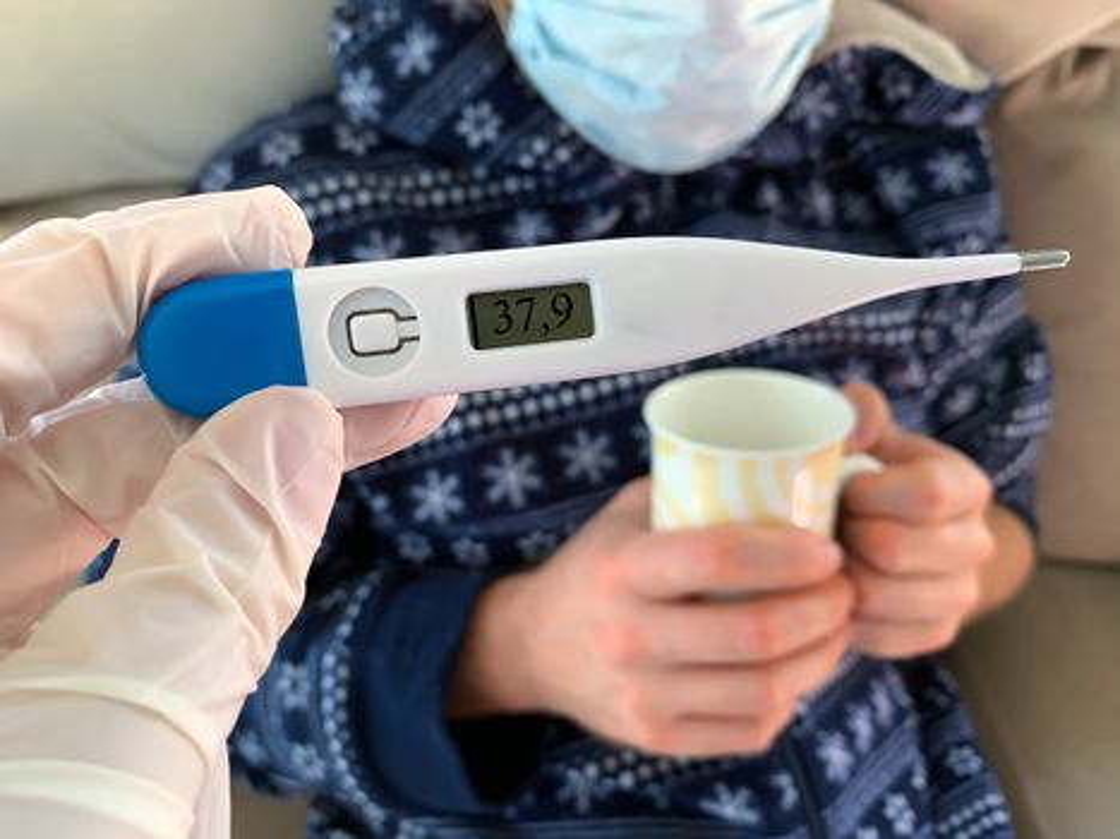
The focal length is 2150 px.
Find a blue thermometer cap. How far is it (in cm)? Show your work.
Position in the image: (221, 341)
Edge pixels: (142, 370), (296, 312)
Apparent size = sqrt((296 - 142)^2 + (370 - 312)^2) = 165 px
Real size ≈ 2.1 cm
Depth = focal length * real size / apparent size = 2150 * 2.1 / 165 = 27.4 cm
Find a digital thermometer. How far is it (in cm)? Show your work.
Position in the image: (507, 317)
Edge pixels: (140, 353), (1068, 260)
Apparent size = sqrt((1068 - 140)^2 + (353 - 260)^2) = 933 px
Real size ≈ 12.2 cm
Depth = focal length * real size / apparent size = 2150 * 12.2 / 933 = 28.1 cm
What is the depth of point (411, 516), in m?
0.415
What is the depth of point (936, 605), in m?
0.406
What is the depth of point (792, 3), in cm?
38.4
